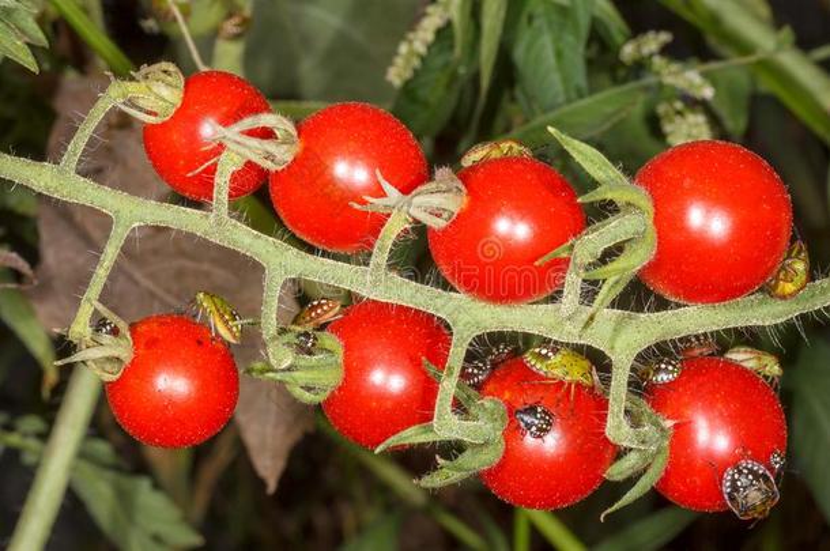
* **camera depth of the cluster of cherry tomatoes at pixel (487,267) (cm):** 28.0
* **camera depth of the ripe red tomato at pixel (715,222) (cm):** 27.9
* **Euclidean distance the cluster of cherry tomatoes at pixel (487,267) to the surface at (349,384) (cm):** 3.2
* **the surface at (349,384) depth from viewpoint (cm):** 29.6
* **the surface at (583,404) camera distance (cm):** 29.4
